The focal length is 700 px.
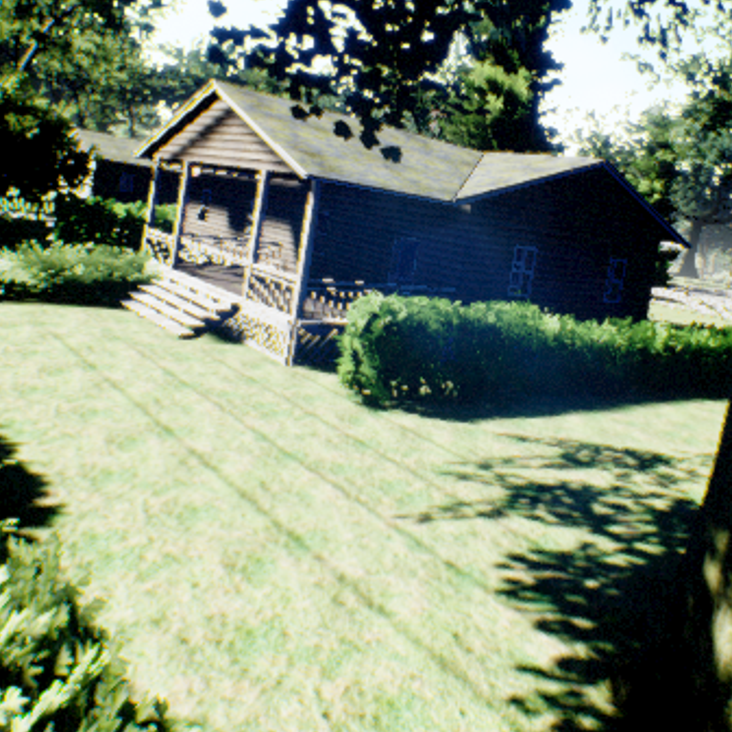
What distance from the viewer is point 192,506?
9517 mm

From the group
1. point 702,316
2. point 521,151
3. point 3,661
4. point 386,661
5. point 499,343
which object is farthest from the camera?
point 702,316

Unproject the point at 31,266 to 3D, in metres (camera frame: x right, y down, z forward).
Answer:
(-9.06, -2.94, 20.94)

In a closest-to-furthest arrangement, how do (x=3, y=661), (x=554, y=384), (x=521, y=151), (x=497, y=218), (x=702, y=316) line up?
(x=3, y=661)
(x=554, y=384)
(x=497, y=218)
(x=521, y=151)
(x=702, y=316)

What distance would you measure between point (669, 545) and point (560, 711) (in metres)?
4.25

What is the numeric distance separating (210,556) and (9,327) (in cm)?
1145

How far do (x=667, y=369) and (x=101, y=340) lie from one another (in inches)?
593

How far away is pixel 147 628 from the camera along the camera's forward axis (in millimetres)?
7082

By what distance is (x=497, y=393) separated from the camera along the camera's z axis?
54.3ft

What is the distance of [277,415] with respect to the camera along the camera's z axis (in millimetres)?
13476

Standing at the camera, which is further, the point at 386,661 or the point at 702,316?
the point at 702,316

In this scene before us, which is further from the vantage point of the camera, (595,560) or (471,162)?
(471,162)

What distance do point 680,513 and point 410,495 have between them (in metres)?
4.35

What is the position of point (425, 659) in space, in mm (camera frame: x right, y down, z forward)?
(615, 2610, 6933)

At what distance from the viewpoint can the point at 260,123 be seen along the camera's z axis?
56.5 ft

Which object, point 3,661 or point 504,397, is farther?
point 504,397

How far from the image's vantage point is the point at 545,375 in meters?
18.2

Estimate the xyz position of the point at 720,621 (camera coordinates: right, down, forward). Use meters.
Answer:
(2.59, 1.84, 5.10)

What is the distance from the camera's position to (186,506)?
31.2ft

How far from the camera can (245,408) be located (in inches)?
537

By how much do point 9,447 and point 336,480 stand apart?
439 centimetres

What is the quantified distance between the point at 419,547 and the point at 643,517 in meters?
3.89

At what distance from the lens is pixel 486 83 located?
33.1 meters
